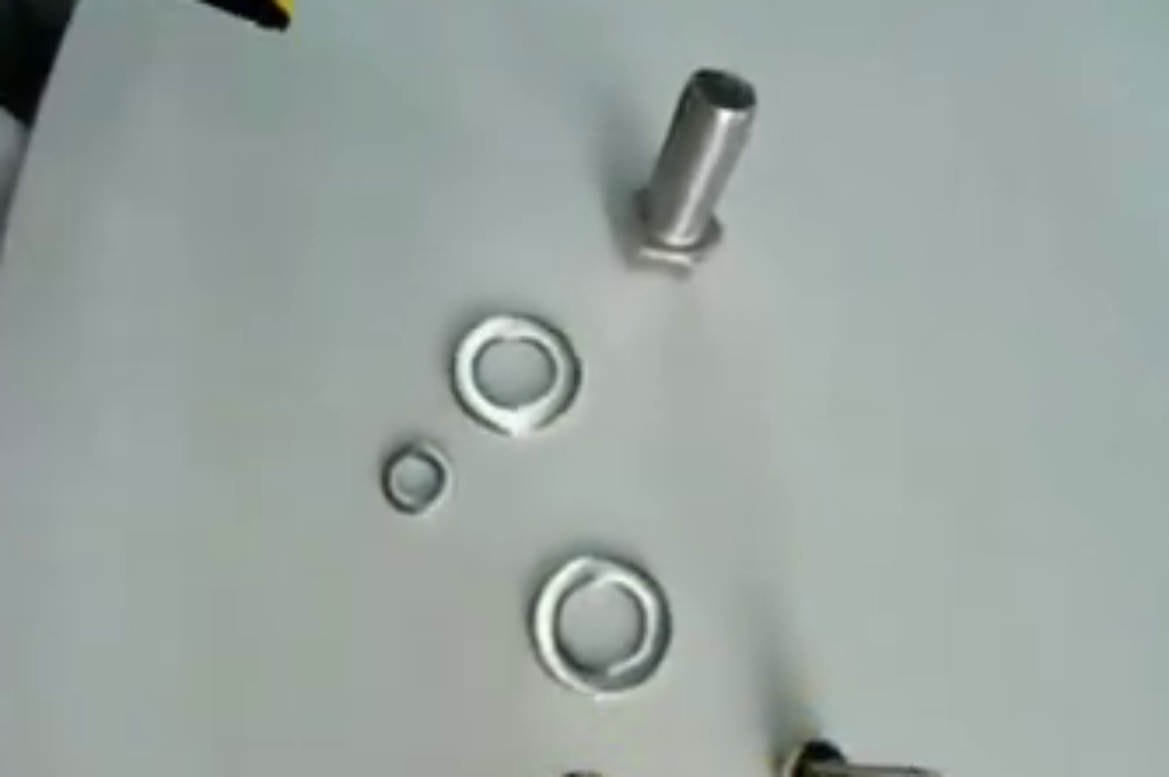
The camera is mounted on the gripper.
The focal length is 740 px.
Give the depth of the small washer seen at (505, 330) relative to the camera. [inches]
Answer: The small washer seen at (505, 330) lies at roughly 8 in from the camera.
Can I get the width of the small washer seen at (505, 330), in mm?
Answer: To grasp the small washer seen at (505, 330), the gripper must open about 34 mm.
